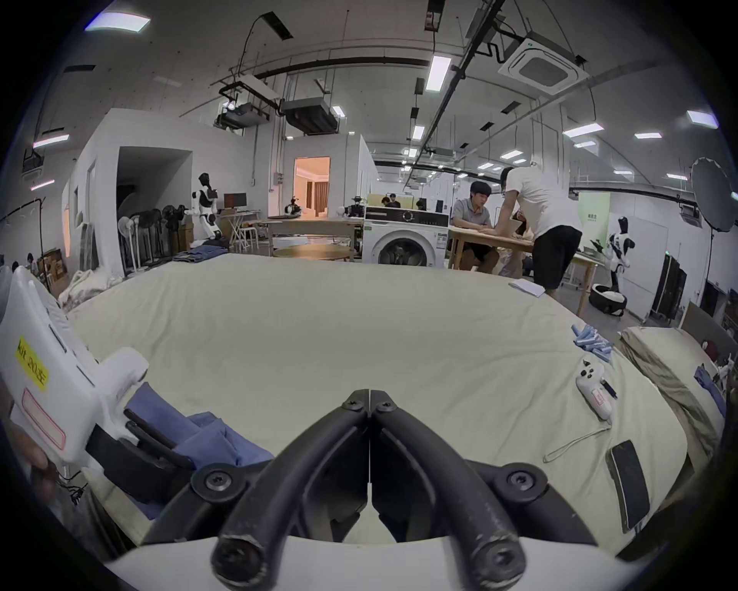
Where along the depth axis is the point at (336, 372), counting from the camera, in cm? Answer in JSON.
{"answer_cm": 34}
Which is further off, the point at (399, 356) or the point at (471, 125)? Answer in JSON.
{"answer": "point at (471, 125)"}
distance camera the point at (283, 316)
[cm] Answer in JSON.
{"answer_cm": 49}
Hey, which is nearer the camera, the point at (331, 169) or the point at (379, 155)? Answer in JSON.
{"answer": "point at (331, 169)"}
Tell me how far into the scene the point at (536, 276) sits, measured from the camera. [cm] Answer in JSON.
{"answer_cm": 124}
What's the straight distance from the point at (471, 125) over to the point at (399, 356), in cm? Answer in JSON.
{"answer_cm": 967}
Please estimate how far the point at (536, 276) lies from the point at (283, 316). [cm] Answer in JSON.
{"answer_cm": 158}
